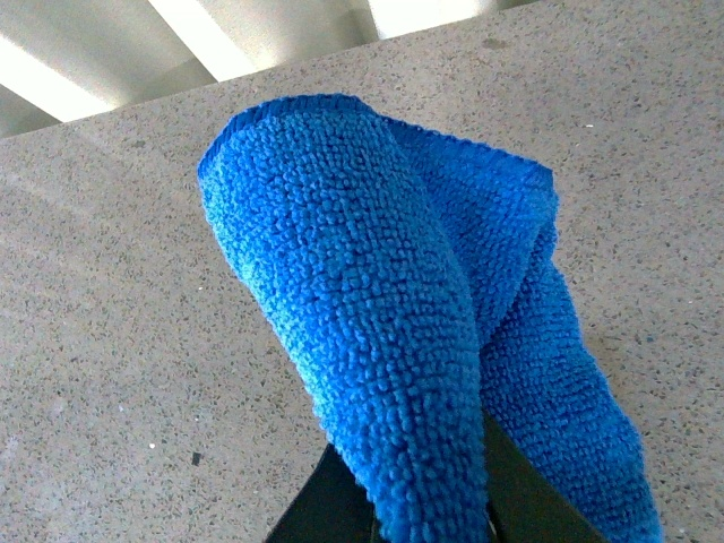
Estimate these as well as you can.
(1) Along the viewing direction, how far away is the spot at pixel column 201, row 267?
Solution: 31.5 centimetres
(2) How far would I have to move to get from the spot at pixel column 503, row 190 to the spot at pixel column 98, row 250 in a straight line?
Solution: 33.3 centimetres
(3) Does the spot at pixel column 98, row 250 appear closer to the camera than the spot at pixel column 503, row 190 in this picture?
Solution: no
